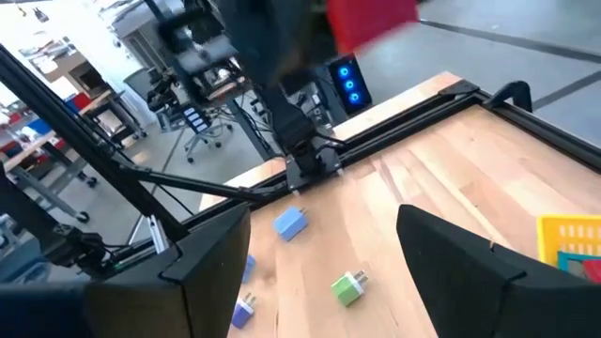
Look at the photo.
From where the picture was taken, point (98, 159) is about 59 cm away.
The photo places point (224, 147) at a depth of 334 cm.
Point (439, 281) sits 8 cm from the camera.
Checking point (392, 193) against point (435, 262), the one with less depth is point (435, 262).
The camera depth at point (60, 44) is 449 cm.
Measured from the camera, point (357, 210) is 55 cm away.
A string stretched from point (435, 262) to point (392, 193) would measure 47 cm.
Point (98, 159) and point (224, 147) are 279 cm apart.
